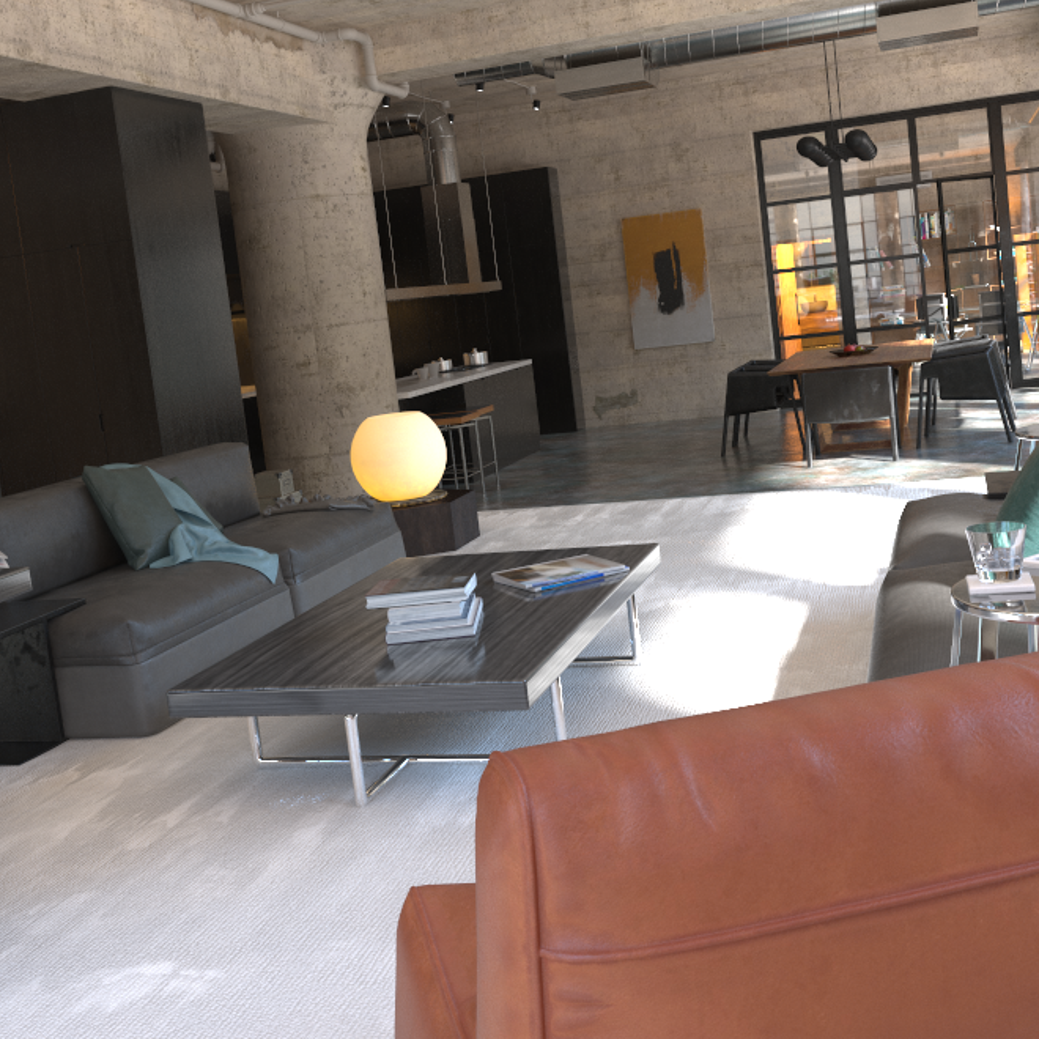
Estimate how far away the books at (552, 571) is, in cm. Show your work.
Edge pixels: (501, 585), (619, 562)
Physical size: about 35.4 cm
Size in pixels = sqrt((619 - 501)^2 + (585 - 562)^2) = 120 px
Focal length: about 1400 px
Depth = focal length * physical size / size in pixels = 1400 * 35.4 / 120 = 413.0 cm
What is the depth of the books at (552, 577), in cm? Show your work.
Edge pixels: (499, 585), (621, 563)
Physical size: about 36.7 cm
Size in pixels = sqrt((621 - 499)^2 + (585 - 563)^2) = 124 px
Depth = focal length * physical size / size in pixels = 1400 * 36.7 / 124 = 414.4 cm
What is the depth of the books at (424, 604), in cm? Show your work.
Edge pixels: (370, 608), (479, 597)
Physical size: about 28.8 cm
Size in pixels = sqrt((479 - 370)^2 + (608 - 597)^2) = 110 px
Depth = focal length * physical size / size in pixels = 1400 * 28.8 / 110 = 366.5 cm
